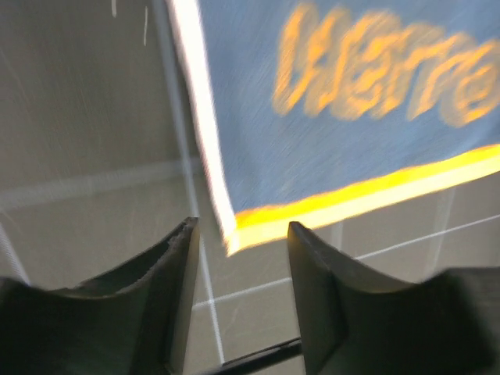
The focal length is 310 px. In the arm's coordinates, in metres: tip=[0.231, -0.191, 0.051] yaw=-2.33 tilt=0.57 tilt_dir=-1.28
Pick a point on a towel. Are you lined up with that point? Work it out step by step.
Towel: pixel (339, 109)
Going straight down, the gripper lands at: (223, 194)
Error right in the picture ≈ 0.073 m
Error up in the picture ≈ 0.047 m
Picture right, in the arm's axes = (cos(yaw), sin(yaw)) = (cos(-2.33), sin(-2.33)) = (-0.688, -0.725)
Picture up, in the arm's axes = (-sin(yaw), cos(yaw)) = (0.725, -0.688)
Move = error right × picture right + error up × picture up = 0.073 × (-0.688, -0.725) + 0.047 × (0.725, -0.688) = (-0.016, -0.085) m
Goal = tip + move = (0.231, -0.191) + (-0.016, -0.085) = (0.215, -0.276) m
Length of the move = √((-0.016)² + (-0.085)²) = 0.086 m
Lined up (within 0.02 m)? 0.086 ≥ 0.02, so no
